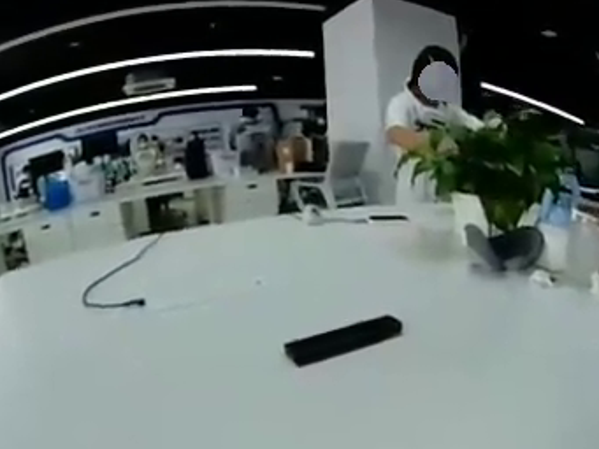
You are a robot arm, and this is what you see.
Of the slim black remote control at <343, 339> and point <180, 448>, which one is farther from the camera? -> The slim black remote control at <343, 339> is farther.
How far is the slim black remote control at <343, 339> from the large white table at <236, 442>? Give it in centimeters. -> Best guess: 18.7 cm.
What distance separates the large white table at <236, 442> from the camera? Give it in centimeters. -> That's 26.5 cm.
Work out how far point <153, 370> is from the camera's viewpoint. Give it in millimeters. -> It's 379 mm away.
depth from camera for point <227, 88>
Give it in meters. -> Around 5.727 m.
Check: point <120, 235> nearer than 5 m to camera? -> yes
